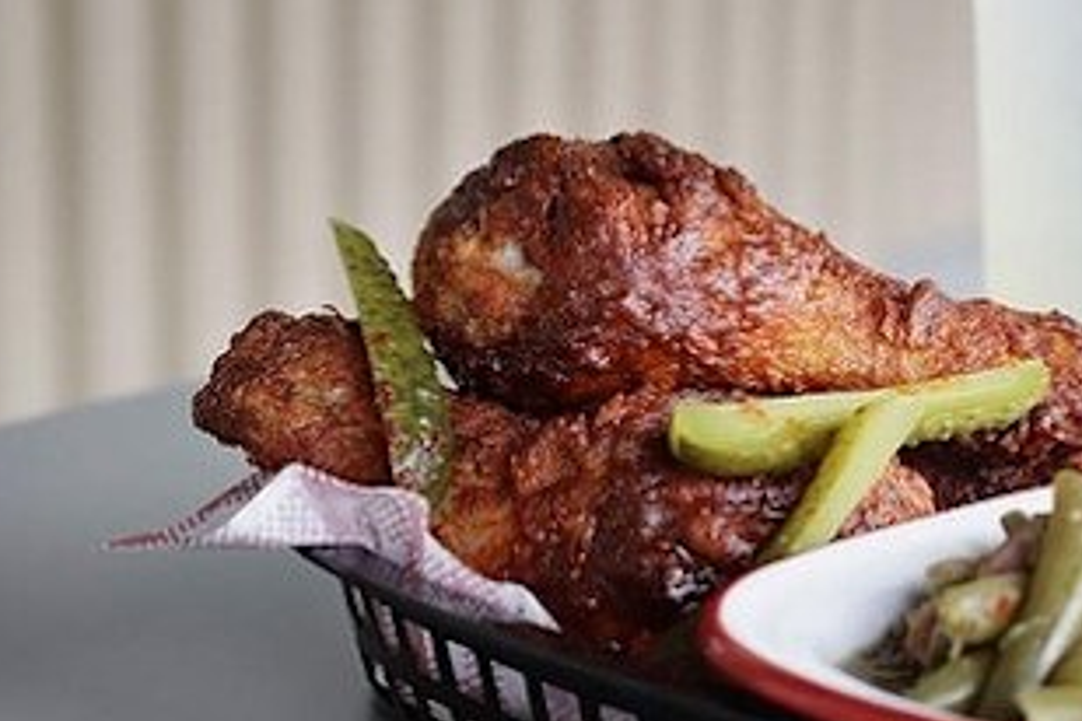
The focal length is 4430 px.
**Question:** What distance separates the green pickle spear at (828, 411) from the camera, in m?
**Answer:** I'd estimate 0.838m.

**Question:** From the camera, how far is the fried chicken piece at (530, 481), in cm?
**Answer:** I'd say 83.3cm.

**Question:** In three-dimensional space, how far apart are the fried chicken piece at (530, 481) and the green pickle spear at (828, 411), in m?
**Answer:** Straight line: 0.058m.

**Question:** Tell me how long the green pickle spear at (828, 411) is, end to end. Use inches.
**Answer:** I'd put the green pickle spear at (828, 411) at 2.8in.

